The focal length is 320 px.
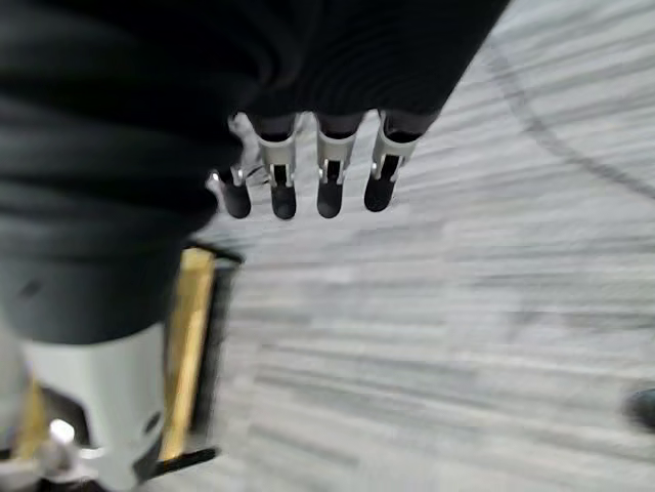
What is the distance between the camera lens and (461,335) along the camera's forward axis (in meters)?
0.60

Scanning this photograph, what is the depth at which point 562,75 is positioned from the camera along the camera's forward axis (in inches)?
24.45

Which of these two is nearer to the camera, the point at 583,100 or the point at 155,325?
the point at 155,325

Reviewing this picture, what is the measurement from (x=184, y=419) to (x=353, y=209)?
69.8 centimetres

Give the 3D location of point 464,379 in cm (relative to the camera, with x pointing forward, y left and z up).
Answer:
(58.1, -27.2, -21.1)

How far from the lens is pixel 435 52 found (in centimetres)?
6.9

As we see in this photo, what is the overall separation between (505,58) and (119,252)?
892 mm

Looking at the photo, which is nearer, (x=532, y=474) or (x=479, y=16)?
(x=479, y=16)

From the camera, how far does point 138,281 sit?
0.187 ft

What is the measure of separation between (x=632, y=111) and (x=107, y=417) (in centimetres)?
81.3

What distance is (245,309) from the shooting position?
94.0 cm

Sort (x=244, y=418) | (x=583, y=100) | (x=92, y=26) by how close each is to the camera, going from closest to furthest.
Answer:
1. (x=92, y=26)
2. (x=583, y=100)
3. (x=244, y=418)

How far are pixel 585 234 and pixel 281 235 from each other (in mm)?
670

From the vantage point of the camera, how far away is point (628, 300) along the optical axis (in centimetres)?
48.8

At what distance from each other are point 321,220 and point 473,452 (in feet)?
1.93

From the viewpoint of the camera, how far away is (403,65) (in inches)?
2.79

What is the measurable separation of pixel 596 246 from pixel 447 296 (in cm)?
24.2

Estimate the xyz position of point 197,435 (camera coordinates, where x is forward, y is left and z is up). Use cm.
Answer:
(91.8, 32.6, -49.0)

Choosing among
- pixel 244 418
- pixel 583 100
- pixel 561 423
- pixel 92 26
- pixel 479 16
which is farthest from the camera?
pixel 244 418

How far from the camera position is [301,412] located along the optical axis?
2.472 feet

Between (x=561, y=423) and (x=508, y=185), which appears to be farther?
(x=508, y=185)

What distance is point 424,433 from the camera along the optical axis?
1.960 ft

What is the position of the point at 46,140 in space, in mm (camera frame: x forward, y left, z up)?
(42, 35, 16)
